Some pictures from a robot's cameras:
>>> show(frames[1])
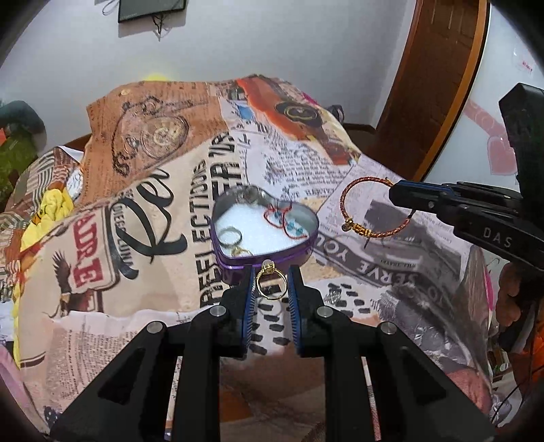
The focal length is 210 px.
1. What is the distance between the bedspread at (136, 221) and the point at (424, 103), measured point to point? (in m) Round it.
2.12 m.
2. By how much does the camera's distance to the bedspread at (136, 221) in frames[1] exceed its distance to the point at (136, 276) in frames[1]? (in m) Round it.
0.03 m.
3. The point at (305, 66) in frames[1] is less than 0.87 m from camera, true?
No.
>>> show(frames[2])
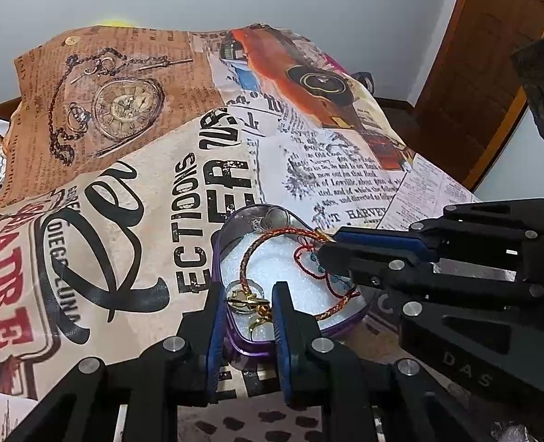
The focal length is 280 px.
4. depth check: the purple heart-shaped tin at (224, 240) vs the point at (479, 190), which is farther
The point at (479, 190).
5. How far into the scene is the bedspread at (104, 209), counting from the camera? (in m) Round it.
0.20 m.
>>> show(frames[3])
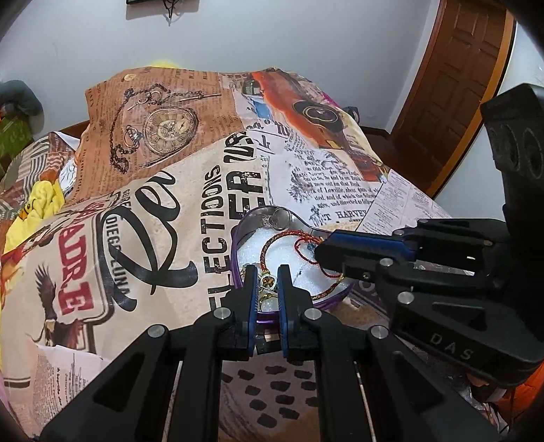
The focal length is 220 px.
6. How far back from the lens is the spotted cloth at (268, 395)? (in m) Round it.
0.10 m.
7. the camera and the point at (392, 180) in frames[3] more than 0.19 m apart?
Yes.
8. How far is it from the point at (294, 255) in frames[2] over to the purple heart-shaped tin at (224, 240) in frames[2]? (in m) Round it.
0.04 m.
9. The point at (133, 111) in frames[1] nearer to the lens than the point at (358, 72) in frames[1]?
Yes.
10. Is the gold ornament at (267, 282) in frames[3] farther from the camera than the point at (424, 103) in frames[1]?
No.
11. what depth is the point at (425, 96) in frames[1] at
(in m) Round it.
1.24 m.
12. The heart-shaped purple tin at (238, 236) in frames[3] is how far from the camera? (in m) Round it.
0.16 m.
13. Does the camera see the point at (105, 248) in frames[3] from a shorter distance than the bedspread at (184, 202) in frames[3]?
Yes.
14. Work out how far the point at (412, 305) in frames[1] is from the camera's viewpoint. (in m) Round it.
0.14 m.
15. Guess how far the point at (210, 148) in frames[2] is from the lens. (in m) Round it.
0.26 m.
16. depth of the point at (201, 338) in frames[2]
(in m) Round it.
0.08 m.
